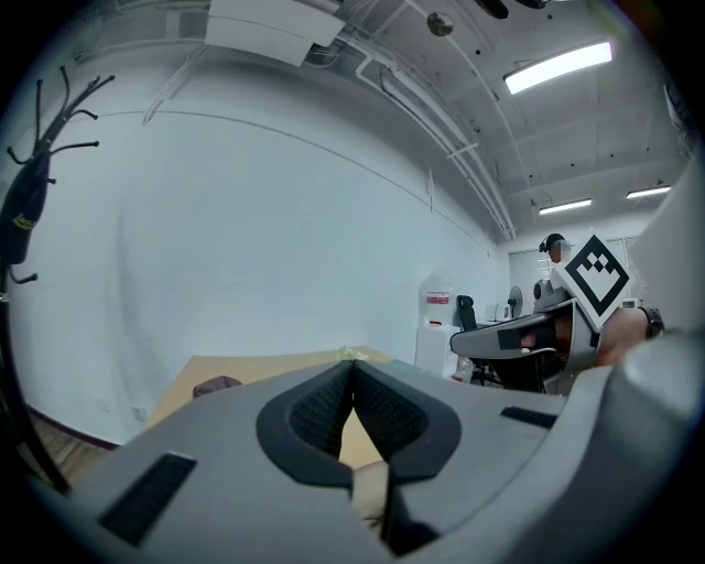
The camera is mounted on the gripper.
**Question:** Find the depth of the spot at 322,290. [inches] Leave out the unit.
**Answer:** 43.8

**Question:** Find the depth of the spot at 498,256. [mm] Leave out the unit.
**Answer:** 3986

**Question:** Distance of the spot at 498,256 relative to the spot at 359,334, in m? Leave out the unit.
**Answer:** 5.151

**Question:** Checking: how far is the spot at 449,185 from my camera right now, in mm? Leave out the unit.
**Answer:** 2452

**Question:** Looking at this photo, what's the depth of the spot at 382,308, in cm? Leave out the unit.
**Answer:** 140.1

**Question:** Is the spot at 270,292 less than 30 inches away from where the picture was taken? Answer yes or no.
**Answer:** No.

